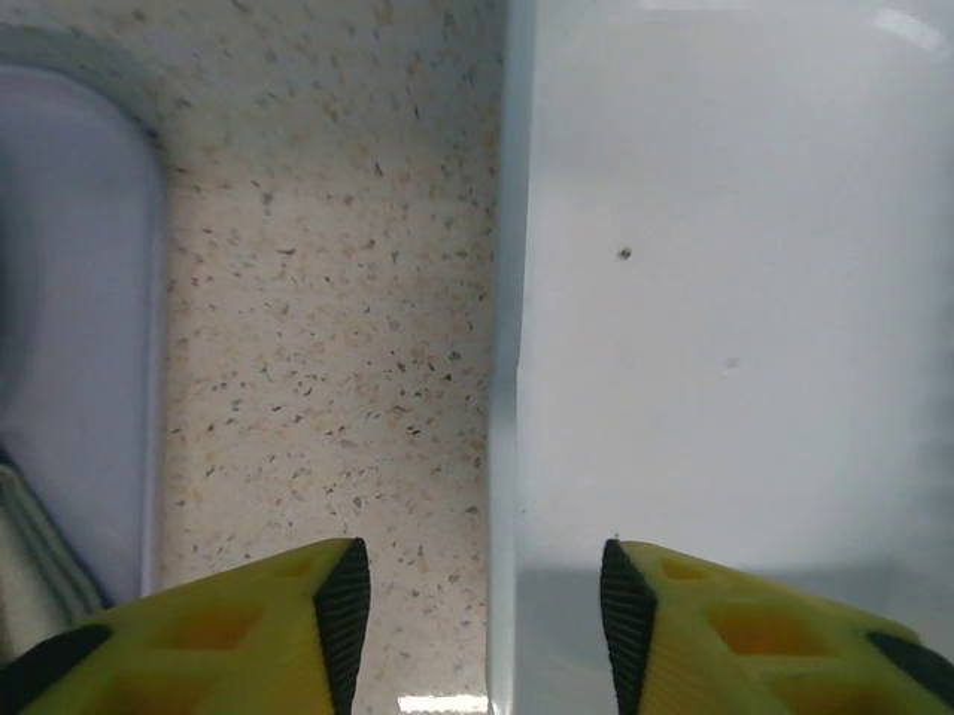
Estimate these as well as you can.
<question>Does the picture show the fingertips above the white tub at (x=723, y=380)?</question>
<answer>no</answer>
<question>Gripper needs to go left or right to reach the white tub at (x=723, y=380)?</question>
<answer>right</answer>
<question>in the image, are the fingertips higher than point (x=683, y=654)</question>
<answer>yes</answer>
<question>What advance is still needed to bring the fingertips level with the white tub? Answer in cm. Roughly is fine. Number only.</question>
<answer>9</answer>
